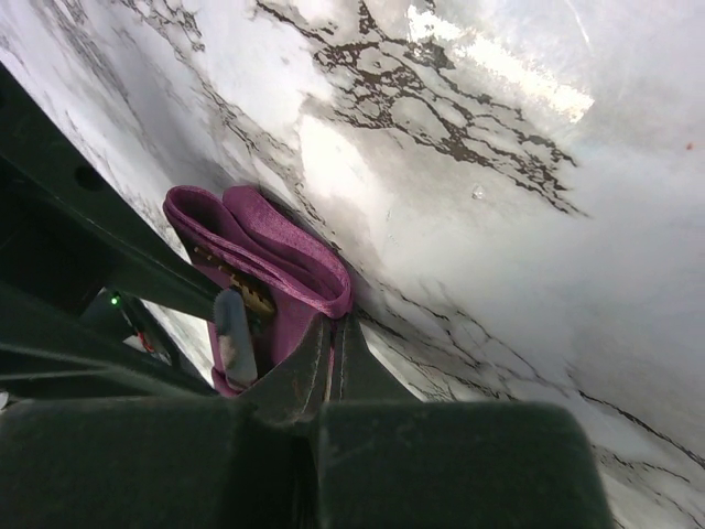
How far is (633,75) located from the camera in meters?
0.063

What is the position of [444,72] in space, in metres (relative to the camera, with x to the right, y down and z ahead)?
(0.017, -0.038, 0.084)

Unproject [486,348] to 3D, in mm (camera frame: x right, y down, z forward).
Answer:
(35, 22, 115)

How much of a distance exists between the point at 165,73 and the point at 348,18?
104 mm

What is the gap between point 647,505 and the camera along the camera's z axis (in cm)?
10.2

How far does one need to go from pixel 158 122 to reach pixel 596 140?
0.184 m

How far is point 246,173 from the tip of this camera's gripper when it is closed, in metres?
0.065

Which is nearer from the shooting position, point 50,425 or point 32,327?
point 50,425

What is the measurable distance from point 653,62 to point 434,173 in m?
0.046

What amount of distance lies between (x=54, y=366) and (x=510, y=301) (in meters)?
0.146

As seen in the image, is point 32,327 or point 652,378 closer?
point 652,378

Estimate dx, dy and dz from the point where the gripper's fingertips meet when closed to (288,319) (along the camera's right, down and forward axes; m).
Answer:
(-0.021, 0.001, 0.023)

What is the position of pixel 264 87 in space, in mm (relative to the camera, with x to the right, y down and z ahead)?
(-27, -53, 126)

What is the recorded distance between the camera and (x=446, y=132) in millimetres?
91

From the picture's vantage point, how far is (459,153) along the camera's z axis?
9.1 cm

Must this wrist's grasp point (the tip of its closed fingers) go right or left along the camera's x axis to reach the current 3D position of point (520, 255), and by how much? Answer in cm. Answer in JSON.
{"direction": "right", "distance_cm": 4.2}

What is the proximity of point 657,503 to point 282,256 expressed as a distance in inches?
4.96

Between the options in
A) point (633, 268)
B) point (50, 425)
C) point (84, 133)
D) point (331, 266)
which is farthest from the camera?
point (84, 133)

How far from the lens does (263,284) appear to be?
173 millimetres

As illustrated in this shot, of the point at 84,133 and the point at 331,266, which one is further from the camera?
the point at 84,133

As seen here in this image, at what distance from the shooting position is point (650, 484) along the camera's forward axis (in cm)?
9.9

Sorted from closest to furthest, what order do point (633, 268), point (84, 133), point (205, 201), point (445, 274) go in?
point (633, 268) < point (445, 274) < point (205, 201) < point (84, 133)

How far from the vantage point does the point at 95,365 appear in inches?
5.35

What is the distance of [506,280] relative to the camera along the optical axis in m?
0.099

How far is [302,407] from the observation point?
2.91 inches

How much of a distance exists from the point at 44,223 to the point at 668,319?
0.598ft

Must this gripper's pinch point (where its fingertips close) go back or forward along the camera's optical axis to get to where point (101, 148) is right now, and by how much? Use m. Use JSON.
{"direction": "forward", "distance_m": 0.131}
